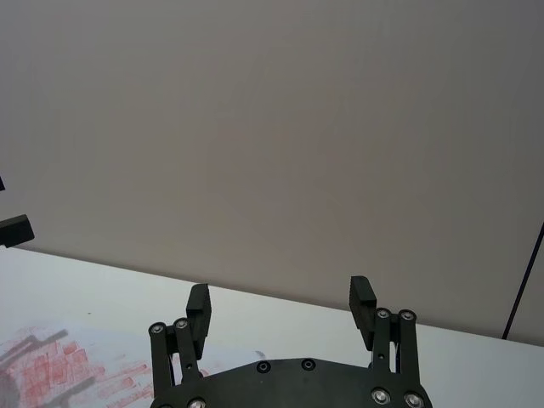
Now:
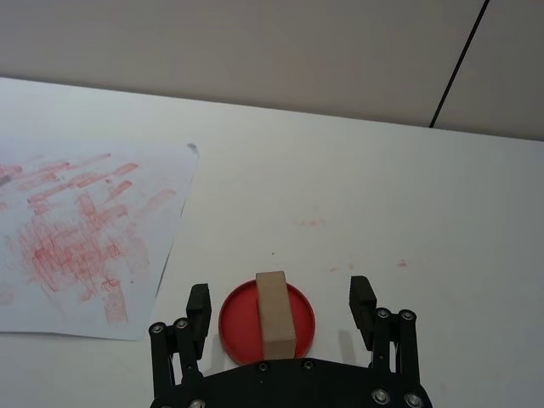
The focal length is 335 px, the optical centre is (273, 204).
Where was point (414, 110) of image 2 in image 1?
[479, 321]
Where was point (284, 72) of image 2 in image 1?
[347, 279]
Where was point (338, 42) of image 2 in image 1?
[398, 258]
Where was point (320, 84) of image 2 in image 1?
[381, 291]
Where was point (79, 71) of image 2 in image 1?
[166, 264]
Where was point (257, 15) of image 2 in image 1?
[326, 234]
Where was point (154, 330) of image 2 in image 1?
on the gripper
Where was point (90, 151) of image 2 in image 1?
hidden
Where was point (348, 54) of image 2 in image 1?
[408, 269]
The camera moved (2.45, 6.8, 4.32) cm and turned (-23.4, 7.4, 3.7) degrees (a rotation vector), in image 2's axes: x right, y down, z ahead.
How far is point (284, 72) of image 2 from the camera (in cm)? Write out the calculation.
Match in image 1: (347, 279)
Lens distortion: small
With the camera's turn undone = (347, 279) rotated by (23.4, -7.4, -3.7) degrees = (302, 137)
Parallax in y = 137 - 72 = 65 px
Pixels from centre = 137 - 204 = -67 px
Depth = (focal length * move down - pixels from centre * move ahead) / parallax = (335 * 6.8 - (-67) * 4.32) / 65 = (2278 - (-289.44)) / 65 = 2567.44 / 65 = 39.5 cm
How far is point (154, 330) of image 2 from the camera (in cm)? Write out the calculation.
Match in image 1: it moves with the camera, so can't triangulate
Estimated depth: about 14.5 cm
